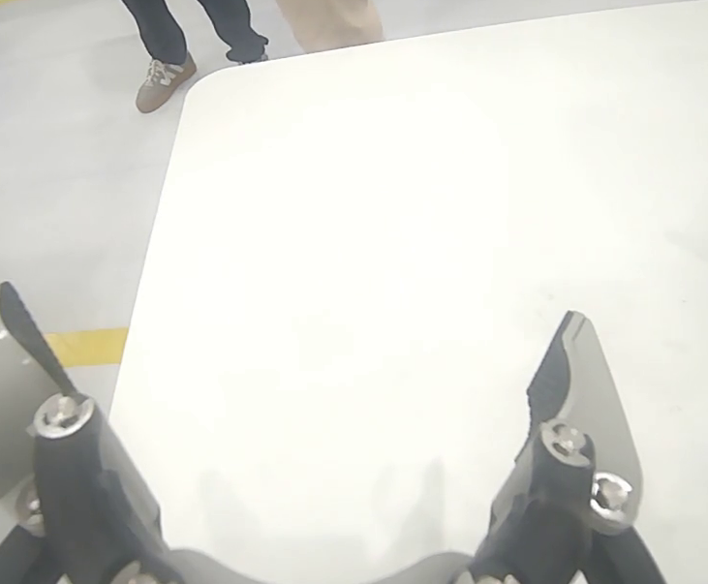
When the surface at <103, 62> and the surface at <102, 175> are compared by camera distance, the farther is the surface at <103, 62>.
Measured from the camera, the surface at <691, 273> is 0.32m away.
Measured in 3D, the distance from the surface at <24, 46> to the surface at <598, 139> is 2.88m.
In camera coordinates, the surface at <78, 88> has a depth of 1.90m.
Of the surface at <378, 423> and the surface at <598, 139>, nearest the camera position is the surface at <378, 423>.
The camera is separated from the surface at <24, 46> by 2.22m.
